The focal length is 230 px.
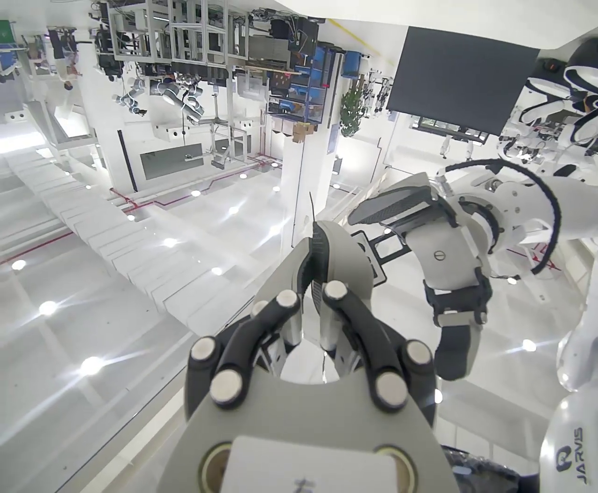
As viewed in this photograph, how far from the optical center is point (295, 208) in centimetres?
488.5

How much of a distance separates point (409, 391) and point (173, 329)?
3814 mm

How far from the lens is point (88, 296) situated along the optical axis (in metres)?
3.022

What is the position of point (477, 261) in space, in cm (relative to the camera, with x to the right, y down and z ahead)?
(12.6, 2.1, 16.9)

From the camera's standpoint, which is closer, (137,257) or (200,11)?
(200,11)

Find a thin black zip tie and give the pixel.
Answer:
[312,207]

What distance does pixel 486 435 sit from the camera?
2.816m

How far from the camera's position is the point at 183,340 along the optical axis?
296.4cm

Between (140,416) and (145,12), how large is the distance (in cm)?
504.8

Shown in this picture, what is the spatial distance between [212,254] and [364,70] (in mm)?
4591

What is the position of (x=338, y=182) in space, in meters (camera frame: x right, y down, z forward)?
(0.844, -1.550, 6.714)

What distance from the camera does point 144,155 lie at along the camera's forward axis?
14.721 feet

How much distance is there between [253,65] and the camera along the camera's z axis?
354.9 cm

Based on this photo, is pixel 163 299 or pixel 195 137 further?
pixel 195 137

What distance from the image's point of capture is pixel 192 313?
121.28 inches

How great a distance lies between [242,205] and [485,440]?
5.753 meters

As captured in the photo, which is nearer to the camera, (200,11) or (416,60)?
(416,60)

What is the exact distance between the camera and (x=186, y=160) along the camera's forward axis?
17.064 feet
